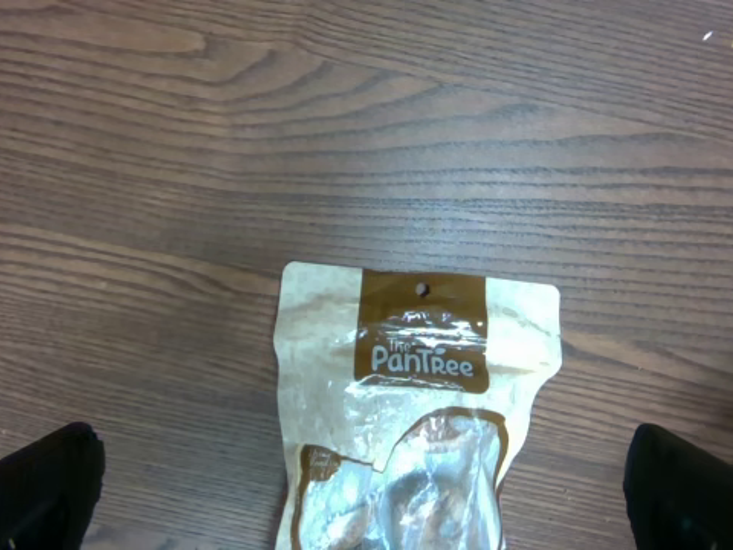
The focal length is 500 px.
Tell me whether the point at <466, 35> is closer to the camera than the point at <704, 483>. No.
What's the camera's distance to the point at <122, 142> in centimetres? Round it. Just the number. 27
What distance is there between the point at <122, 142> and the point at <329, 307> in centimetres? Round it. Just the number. 14
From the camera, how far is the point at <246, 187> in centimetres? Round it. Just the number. 27
